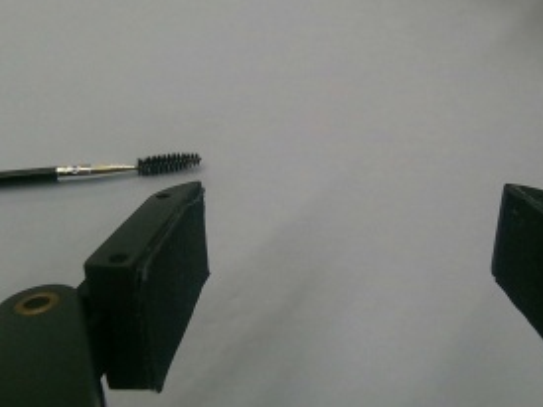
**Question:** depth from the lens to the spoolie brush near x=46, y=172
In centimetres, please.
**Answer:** 18 centimetres

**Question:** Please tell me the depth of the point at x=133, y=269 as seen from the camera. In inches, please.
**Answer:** 3 inches

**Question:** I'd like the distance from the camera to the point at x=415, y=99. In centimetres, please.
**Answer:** 24 centimetres

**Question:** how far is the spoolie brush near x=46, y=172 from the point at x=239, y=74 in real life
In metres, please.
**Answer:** 0.11 metres

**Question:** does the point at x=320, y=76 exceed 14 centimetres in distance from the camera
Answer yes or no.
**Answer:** yes

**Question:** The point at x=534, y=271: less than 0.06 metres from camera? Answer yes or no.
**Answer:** no

